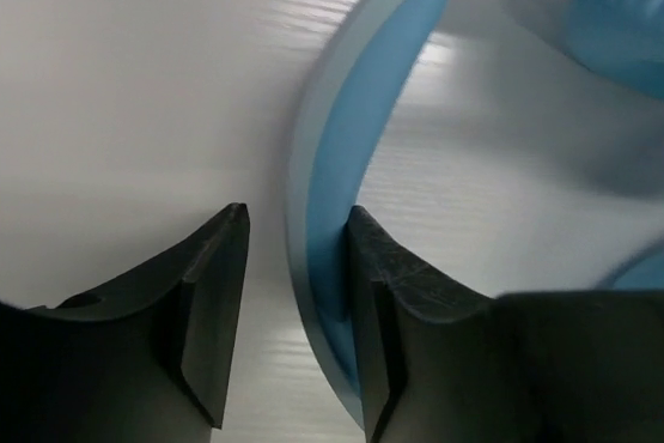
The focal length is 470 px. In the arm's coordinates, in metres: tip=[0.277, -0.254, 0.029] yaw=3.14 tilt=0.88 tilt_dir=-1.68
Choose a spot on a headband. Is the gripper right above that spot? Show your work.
Headband: at (327, 265)
Spot straight below the gripper: (292, 213)
Error right in the picture: about 0.007 m
Error up in the picture: about -0.010 m
Picture right, in the arm's axes = (cos(yaw), sin(yaw)) = (cos(3.14), sin(3.14)) = (-1.000, 0.002)
Picture up, in the arm's axes = (-sin(yaw), cos(yaw)) = (-0.002, -1.000)
Move = error right * picture right + error up * picture up = 0.007 * (-1.000, 0.002) + (-0.010) * (-0.002, -1.000) = (-0.007, 0.010) m
Target = tip + move = (0.277, -0.254) + (-0.007, 0.010) = (0.270, -0.244) m
Length of the move = sqrt((-0.007)^2 + 0.010^2) = 0.012 m
Lined up (within 0.02 m)? 0.012 < 0.02, so yes
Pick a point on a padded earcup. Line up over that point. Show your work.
Padded earcup: at (641, 12)
Spot straight below the gripper: (292, 213)
Error right in the picture: about 0.085 m
Error up in the picture: about 0.054 m
Picture right, in the arm's axes = (cos(yaw), sin(yaw)) = (cos(3.14), sin(3.14)) = (-1.000, 0.002)
Picture up, in the arm's axes = (-sin(yaw), cos(yaw)) = (-0.002, -1.000)
Move = error right * picture right + error up * picture up = 0.085 * (-1.000, 0.002) + 0.054 * (-0.002, -1.000) = (-0.085, -0.054) m
Target = tip + move = (0.277, -0.254) + (-0.085, -0.054) = (0.192, -0.308) m
Length of the move = sqrt((-0.085)^2 + (-0.054)^2) = 0.101 m
Lined up before moving (within 0.02 m)? 0.101 >= 0.02, so no
